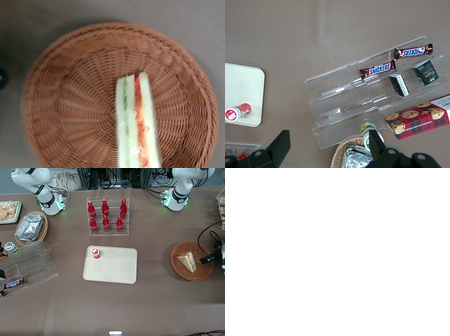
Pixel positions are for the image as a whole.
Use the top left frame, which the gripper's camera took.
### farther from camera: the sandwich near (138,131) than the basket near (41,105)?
No

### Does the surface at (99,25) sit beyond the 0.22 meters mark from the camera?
Yes

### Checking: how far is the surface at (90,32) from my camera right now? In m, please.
It's 0.353 meters away.

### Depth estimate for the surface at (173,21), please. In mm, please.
364 millimeters or so.

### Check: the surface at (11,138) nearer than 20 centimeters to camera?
No

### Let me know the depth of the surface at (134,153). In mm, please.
About 295 millimeters.

